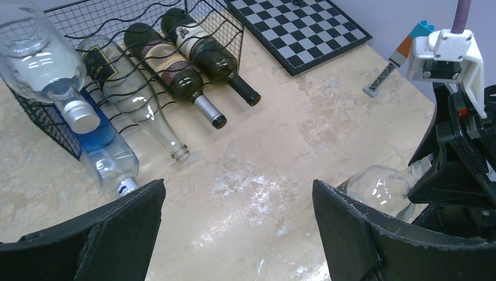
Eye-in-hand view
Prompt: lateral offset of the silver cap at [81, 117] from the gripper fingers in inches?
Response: 7.9 inches left

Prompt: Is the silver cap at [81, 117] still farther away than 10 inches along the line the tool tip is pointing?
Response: no

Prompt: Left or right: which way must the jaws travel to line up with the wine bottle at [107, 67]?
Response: left

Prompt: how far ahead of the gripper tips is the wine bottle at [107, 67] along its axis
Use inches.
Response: 12.7 inches

